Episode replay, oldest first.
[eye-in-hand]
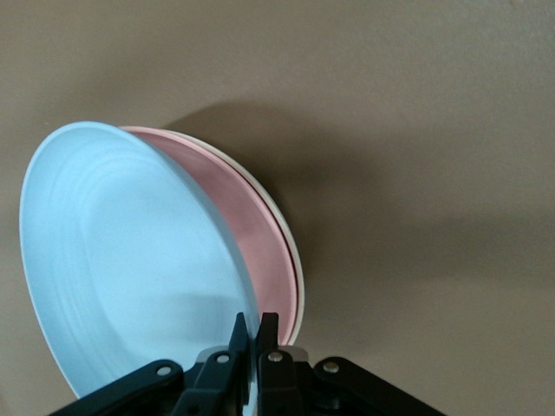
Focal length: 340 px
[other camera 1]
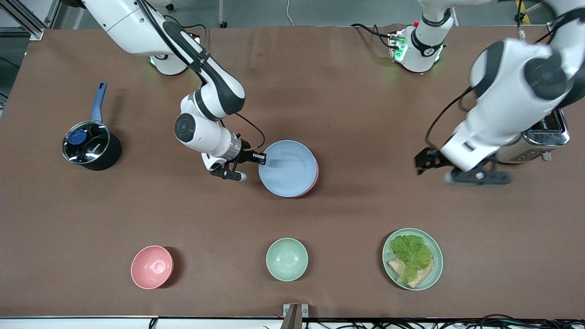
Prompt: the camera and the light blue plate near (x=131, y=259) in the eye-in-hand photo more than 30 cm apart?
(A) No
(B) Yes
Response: (A) No

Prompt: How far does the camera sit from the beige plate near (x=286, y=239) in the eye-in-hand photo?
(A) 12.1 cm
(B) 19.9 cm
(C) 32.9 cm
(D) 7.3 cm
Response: (B) 19.9 cm

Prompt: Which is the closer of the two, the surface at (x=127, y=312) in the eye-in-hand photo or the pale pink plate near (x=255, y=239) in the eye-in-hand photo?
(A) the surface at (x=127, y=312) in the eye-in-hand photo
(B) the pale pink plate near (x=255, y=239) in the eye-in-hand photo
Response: (B) the pale pink plate near (x=255, y=239) in the eye-in-hand photo

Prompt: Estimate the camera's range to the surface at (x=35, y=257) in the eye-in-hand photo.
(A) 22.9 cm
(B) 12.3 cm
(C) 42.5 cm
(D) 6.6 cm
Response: (A) 22.9 cm

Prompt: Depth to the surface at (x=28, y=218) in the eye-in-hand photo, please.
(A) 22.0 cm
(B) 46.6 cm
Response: (A) 22.0 cm

